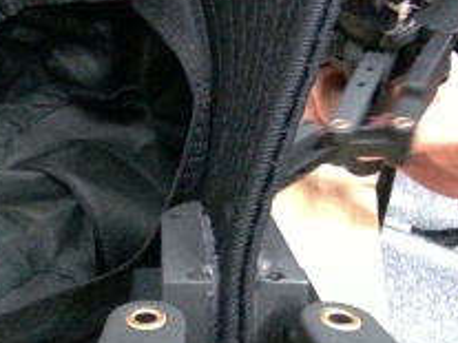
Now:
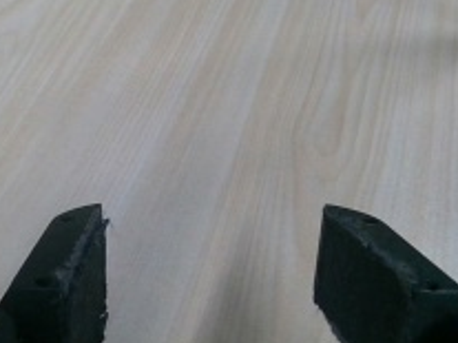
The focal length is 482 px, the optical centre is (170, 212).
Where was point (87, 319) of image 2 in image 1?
on the gripper
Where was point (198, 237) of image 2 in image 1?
out of view
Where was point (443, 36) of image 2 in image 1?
hidden
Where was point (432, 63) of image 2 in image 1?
out of view
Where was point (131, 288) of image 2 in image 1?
out of view
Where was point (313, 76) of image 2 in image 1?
out of view
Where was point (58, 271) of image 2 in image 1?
on the gripper
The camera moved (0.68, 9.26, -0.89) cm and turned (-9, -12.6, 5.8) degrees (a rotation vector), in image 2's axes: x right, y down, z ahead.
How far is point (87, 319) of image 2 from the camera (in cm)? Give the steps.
Same point in image 1: it moves with the camera, so can't triangulate
Depth: about 8.5 cm
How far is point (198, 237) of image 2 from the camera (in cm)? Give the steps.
Same point in image 1: out of view, so can't triangulate
Depth: about 17.3 cm
